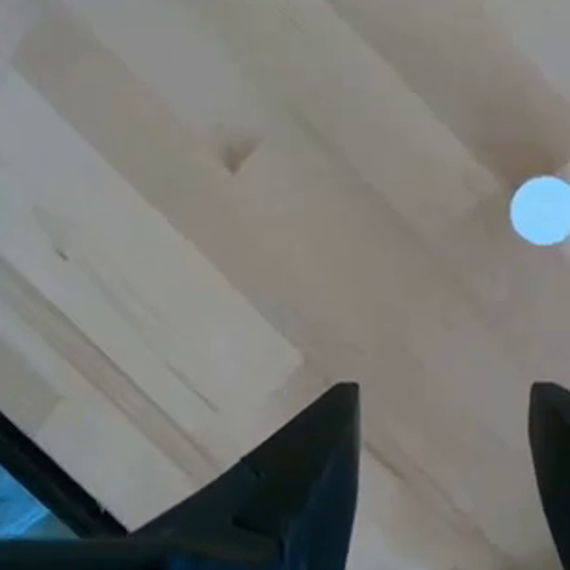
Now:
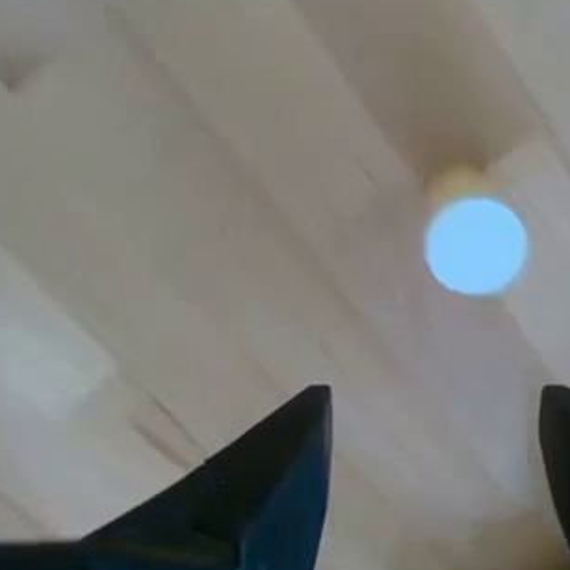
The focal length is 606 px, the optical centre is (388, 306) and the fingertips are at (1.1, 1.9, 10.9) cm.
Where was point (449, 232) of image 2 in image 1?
[534, 222]
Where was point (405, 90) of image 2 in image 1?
[490, 127]
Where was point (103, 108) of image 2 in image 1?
[290, 173]
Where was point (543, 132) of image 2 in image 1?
out of view
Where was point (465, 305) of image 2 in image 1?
[557, 279]
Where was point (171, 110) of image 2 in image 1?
[332, 166]
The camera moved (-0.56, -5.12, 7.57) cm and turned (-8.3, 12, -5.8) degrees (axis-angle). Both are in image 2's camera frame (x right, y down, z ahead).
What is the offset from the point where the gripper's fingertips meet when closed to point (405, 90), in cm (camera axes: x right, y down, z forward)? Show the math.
Same point in image 1: (490, 127)
Lens distortion: small
With the camera's turn undone = (490, 127) rotated by (8.3, -12, 5.8) degrees = (387, 36)
Shift in y = 36 - 90 = -54 px
Pixels from centre = 36 - 306 = -270 px
Depth = (focal length * move down - pixels from centre * move ahead) / shift = (606 * (-5.12) - (-270) * 7.57) / (-54) = (-3102.72 - (-2043.9)) / (-54) = -1058.82 / (-54) = 19.6 cm
Right of the camera = (x - centre x) * depth / focal length = (405 - 388) * 19.6 / 606 = 0.5 cm
Down from the camera = (y - centre y) * depth / focal length = (90 - 306) * 19.6 / 606 = -7.0 cm
Offset = (right, down, depth) - fingertips = (0.5, -7.0, 19.6) - (1.1, 1.9, 10.9) = (-0.6, -8.9, 8.7) cm
Would closing now pinch that exact spot? no
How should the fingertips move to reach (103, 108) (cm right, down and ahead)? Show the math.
Same point in image 1: (290, 173)
Lens distortion: small
With the camera's turn undone = (290, 173) rotated by (8.3, -12, 5.8) degrees = (166, 49)
Shift in x = 166 - 103 = 63 px
Pixels from centre = 166 - 388 = -222 px
Depth = (focal length * move right - pixels from centre * move ahead) / shift = (606 * (-0.56) - (-222) * 7.57) / 63 = (-339.36 - (-1680.54)) / 63 = 1341.18 / 63 = 21.3 cm
Right of the camera = (x - centre x) * depth / focal length = (103 - 388) * 21.3 / 606 = -10.0 cm
Down from the camera = (y - centre y) * depth / focal length = (108 - 306) * 21.3 / 606 = -7.0 cm
Offset = (right, down, depth) - fingertips = (-10.0, -7.0, 21.3) - (1.1, 1.9, 10.9) = (-11.1, -8.9, 10.4) cm
Would closing now pinch that exact spot? no
